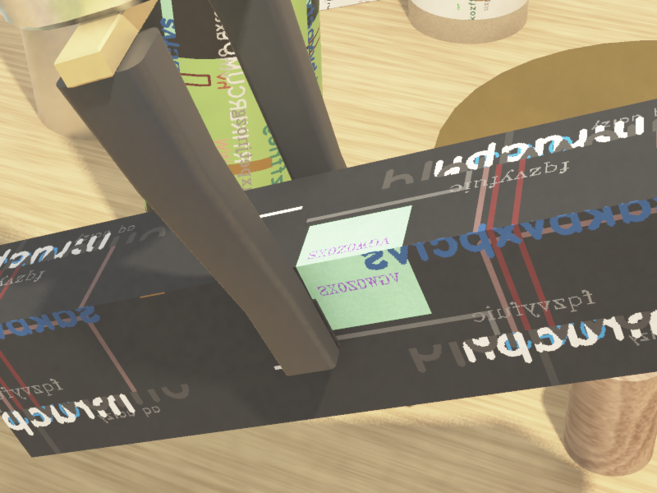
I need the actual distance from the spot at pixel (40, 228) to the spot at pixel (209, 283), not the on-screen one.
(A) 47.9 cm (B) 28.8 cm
(B)
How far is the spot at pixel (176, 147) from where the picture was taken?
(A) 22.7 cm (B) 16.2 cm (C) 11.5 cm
(A)
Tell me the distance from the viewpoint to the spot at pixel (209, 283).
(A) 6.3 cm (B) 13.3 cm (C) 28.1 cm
(C)
